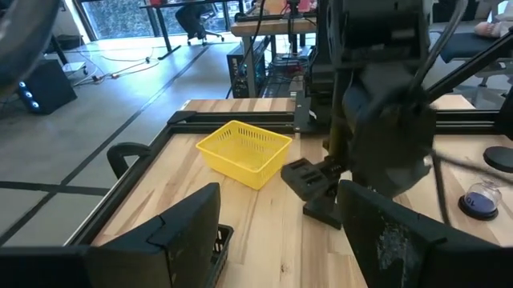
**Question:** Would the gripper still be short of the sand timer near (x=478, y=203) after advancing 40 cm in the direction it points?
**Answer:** no

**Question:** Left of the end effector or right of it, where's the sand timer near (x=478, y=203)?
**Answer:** right

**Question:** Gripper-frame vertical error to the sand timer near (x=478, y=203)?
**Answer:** 14.7 cm down

